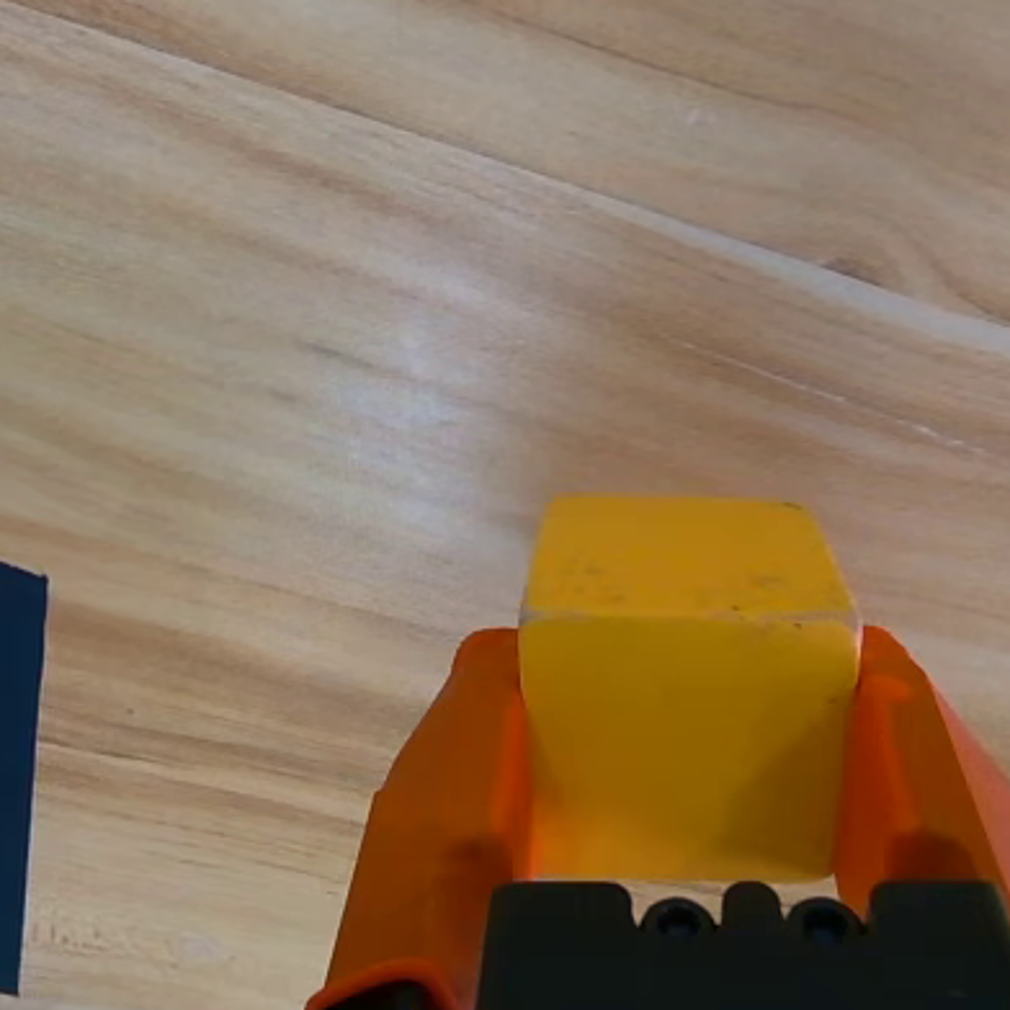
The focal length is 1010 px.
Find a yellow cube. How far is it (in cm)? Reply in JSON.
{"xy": [691, 624], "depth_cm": 11.9}
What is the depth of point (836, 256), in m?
0.155
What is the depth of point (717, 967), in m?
0.076
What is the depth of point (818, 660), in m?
0.121
